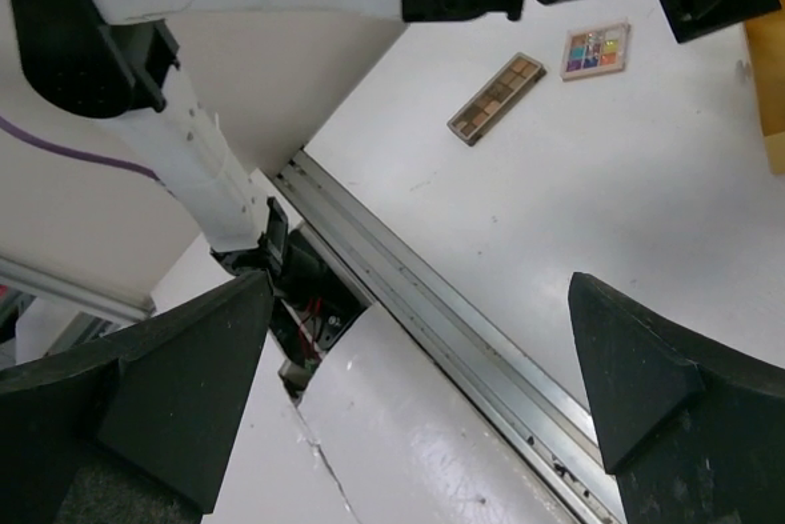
From the tips of the fingers, how far is it to the metal rail at (440, 314)?
40.2 centimetres away.

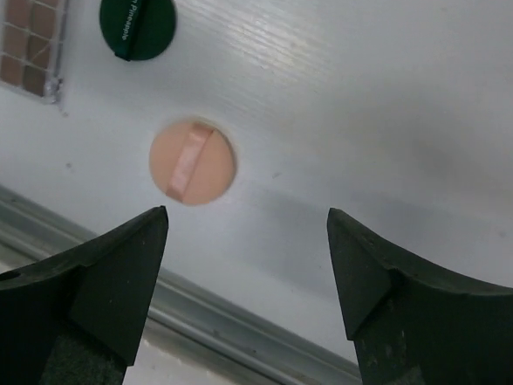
From the tips of the fingers, how far is it to the dark-green round compact at (153, 28)?
14.5 centimetres away.

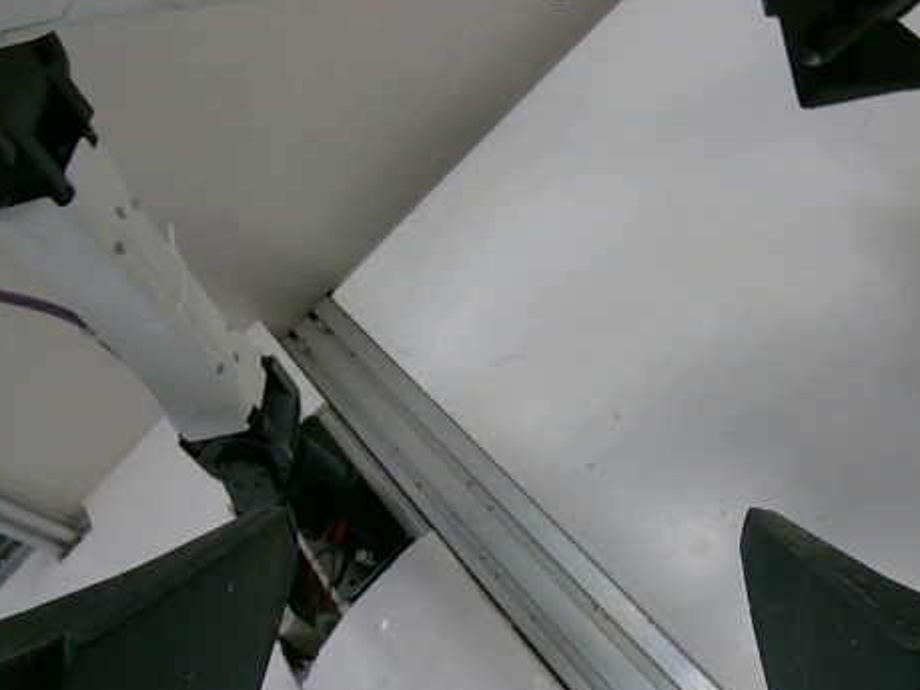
From the tips of the fingers, how far is it to the metal rail at (548, 572)?
38.5 centimetres away.

